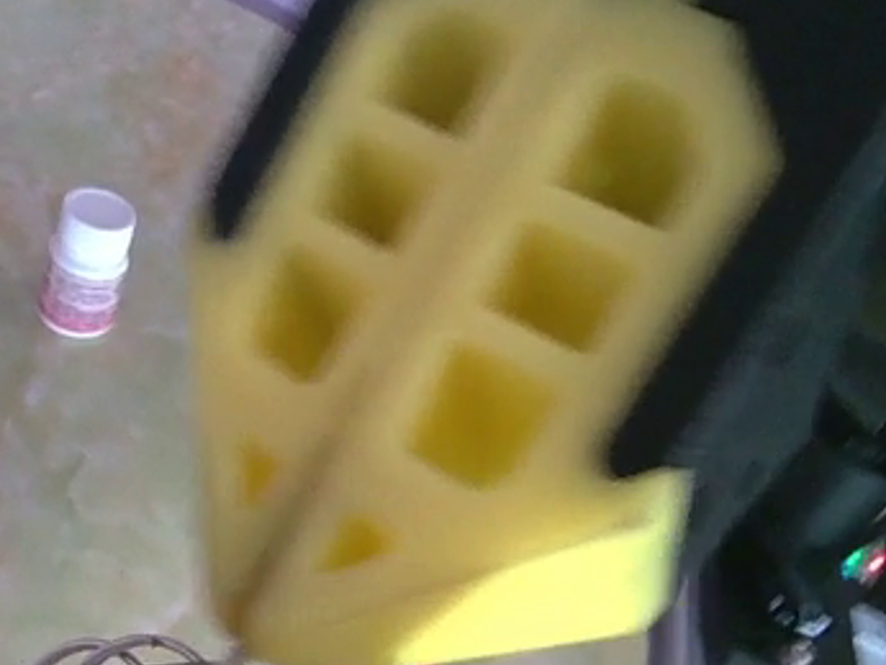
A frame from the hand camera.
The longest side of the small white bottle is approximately 55 millimeters.
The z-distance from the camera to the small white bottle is 355 millimeters.
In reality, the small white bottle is 27 millimeters wide.
